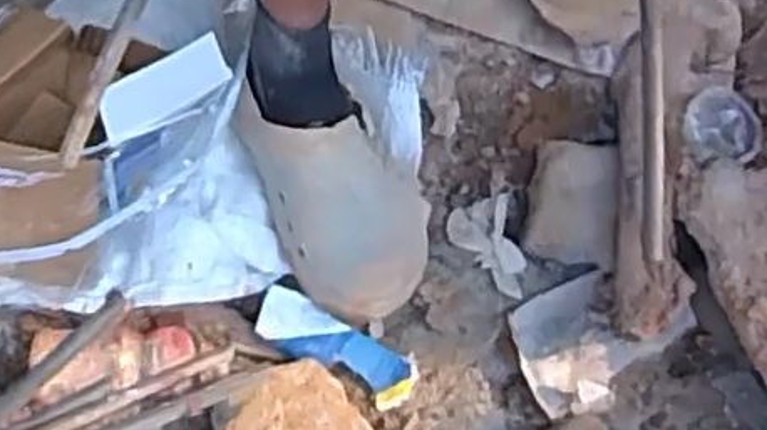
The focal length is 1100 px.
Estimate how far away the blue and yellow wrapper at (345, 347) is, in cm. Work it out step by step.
Opposite edges: (261, 303), (411, 395)
Real size ≈ 14.4 cm
Apparent size = √((411 − 261)² + (395 − 303)²) = 176 px
Depth = focal length × real size / apparent size = 1100 × 14.4 / 176 = 90.0 cm
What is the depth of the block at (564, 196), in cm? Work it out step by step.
Opposite edges: (569, 140), (569, 268)
Real size ≈ 11.2 cm
Apparent size = 268 − 140 = 128 px
Depth = focal length × real size / apparent size = 1100 × 11.2 / 128 = 96.2 cm
